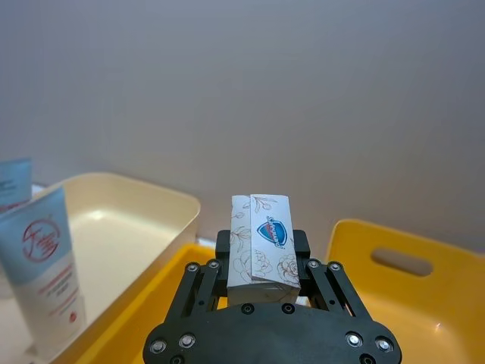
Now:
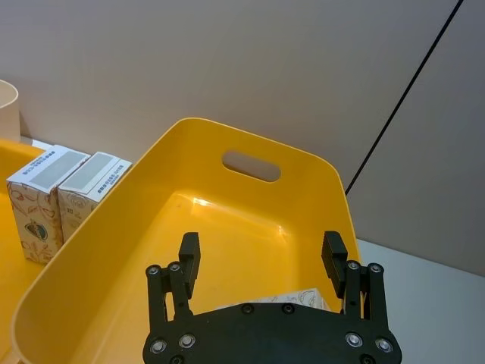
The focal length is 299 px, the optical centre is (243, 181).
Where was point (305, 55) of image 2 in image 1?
[450, 164]
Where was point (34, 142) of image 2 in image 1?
[200, 240]
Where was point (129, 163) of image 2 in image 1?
hidden
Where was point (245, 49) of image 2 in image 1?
[392, 162]
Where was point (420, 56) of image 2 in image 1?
out of view
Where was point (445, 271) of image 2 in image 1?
out of view
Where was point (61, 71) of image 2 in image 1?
[231, 186]
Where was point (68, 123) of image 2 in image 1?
[230, 224]
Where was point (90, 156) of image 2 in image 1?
hidden
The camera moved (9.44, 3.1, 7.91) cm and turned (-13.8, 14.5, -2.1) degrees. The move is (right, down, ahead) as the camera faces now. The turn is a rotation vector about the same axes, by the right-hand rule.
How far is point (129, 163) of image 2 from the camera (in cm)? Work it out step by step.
Same point in image 1: hidden, so can't triangulate
Depth by eye ≈ 28.0 cm
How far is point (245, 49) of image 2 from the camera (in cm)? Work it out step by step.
Same point in image 1: (392, 162)
Lens distortion: small
Without the rotation = (392, 162) rotated by (13.8, -14.5, 2.1) degrees = (312, 96)
Parallax in x = 312 - 245 = 67 px
Pixels from centre = 312 - 243 = 69 px
Depth = (focal length · move right - pixels from centre · move ahead) / parallax = (299 · 9.44 - 69 · 7.91) / 67 = (2822.56 - 545.79) / 67 = 2276.77 / 67 = 34.0 cm
